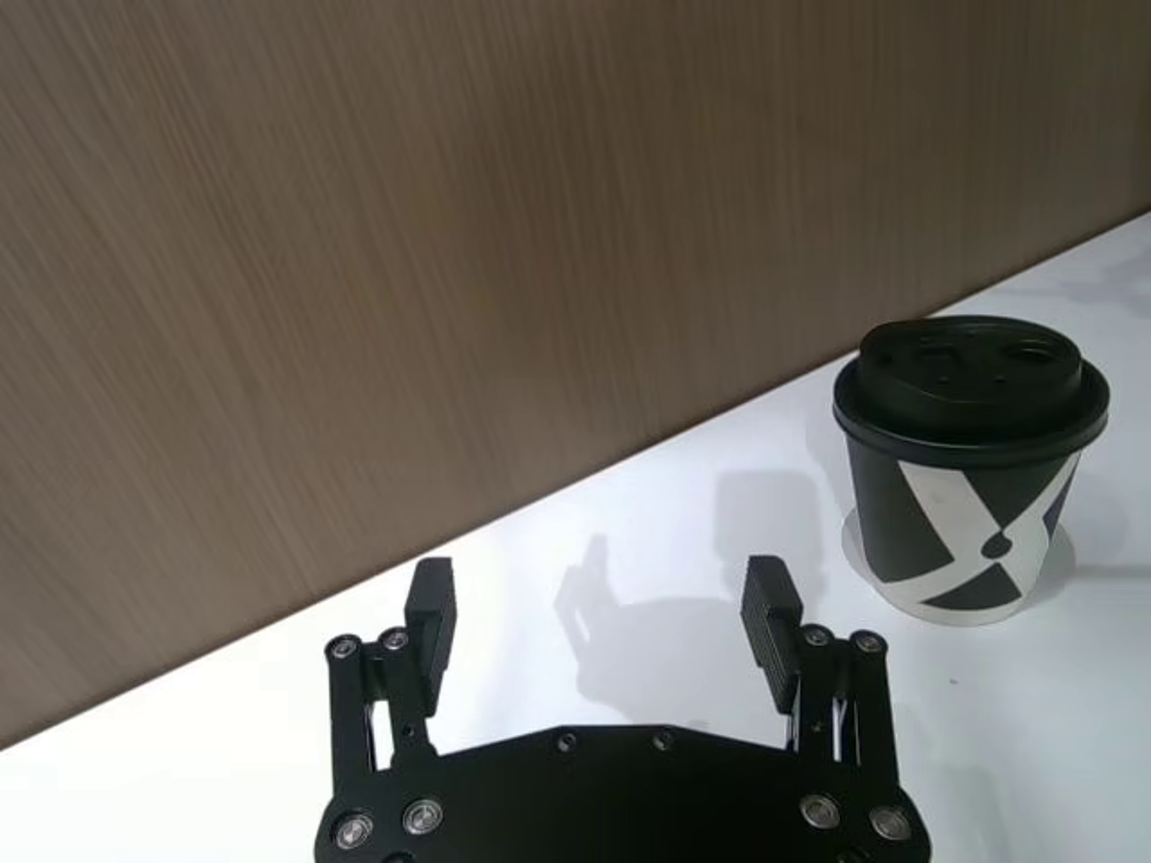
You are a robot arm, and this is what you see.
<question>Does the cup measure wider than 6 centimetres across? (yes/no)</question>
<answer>Yes</answer>
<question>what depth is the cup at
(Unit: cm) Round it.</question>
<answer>22</answer>
